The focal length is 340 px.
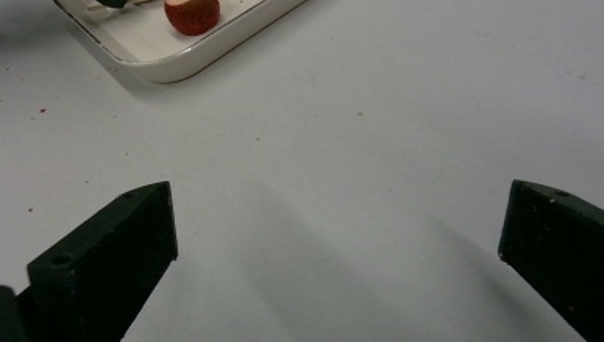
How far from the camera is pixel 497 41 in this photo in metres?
0.17

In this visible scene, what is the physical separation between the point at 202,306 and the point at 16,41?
0.24 meters

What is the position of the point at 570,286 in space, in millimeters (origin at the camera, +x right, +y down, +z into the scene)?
(56, 24, 70)

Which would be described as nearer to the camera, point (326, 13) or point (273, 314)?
point (273, 314)

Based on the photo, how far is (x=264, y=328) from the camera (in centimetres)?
10.7

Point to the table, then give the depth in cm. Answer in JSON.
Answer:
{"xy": [381, 99], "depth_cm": 15.5}

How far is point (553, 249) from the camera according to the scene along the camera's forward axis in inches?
2.88

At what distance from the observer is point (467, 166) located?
0.423 feet

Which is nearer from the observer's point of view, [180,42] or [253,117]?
[253,117]

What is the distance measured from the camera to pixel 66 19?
0.24 metres

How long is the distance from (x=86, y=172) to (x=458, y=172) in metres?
0.16

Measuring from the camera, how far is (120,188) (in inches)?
5.82

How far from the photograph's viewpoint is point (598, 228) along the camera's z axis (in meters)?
0.06

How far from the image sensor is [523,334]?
9.6 centimetres

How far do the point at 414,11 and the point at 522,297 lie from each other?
15.4cm

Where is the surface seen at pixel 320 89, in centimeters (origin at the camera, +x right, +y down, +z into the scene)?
(0.9, -3.9, 16.4)

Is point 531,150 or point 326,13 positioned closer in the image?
point 531,150

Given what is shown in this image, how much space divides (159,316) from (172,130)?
85mm
